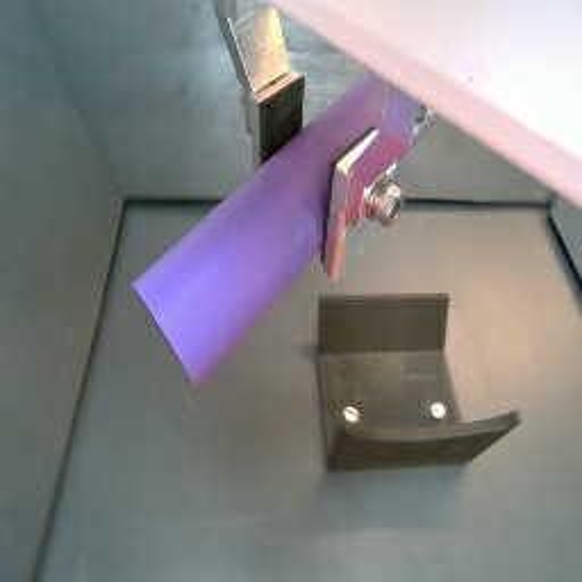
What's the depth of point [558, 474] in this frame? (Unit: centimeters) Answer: Approximately 29 cm.
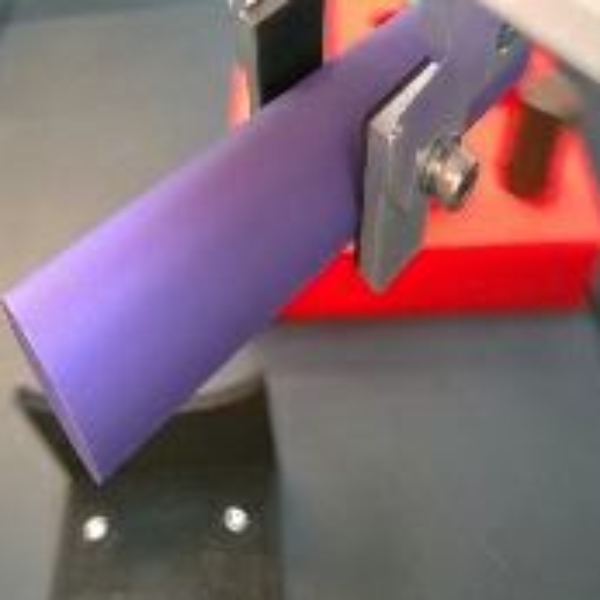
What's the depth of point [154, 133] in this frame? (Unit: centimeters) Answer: Approximately 46 cm.
